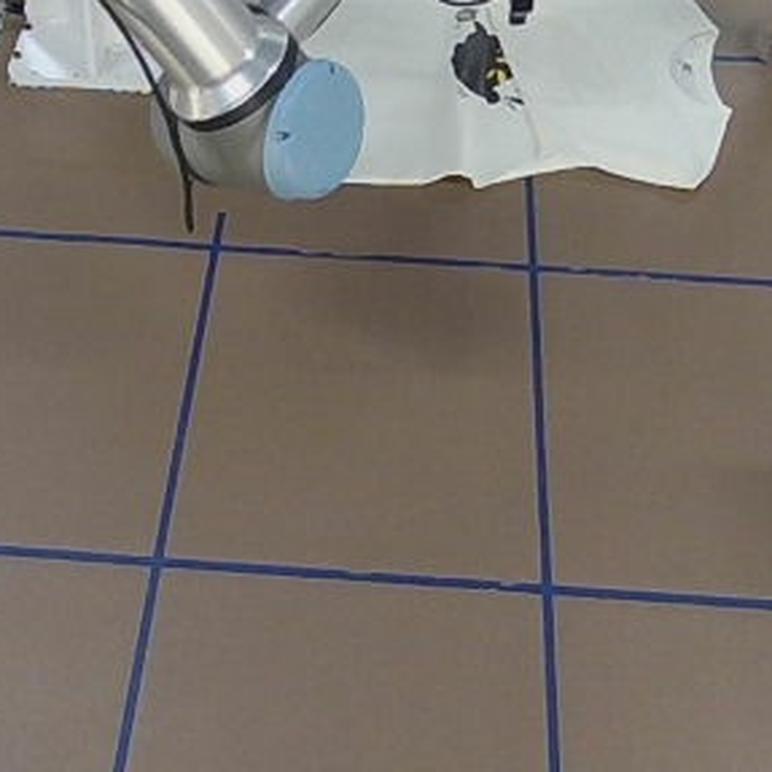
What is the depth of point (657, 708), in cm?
93.8
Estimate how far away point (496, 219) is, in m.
1.280
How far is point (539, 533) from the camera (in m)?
1.038
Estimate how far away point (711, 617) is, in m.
0.987
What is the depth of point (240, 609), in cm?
99.4
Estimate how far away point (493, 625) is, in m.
0.983
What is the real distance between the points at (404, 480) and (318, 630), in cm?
18.3
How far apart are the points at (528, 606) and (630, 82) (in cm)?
77.4
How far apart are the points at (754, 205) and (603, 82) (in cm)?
27.6
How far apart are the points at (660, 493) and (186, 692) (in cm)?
52.9
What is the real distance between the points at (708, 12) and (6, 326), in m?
1.111
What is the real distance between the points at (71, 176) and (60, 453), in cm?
40.3
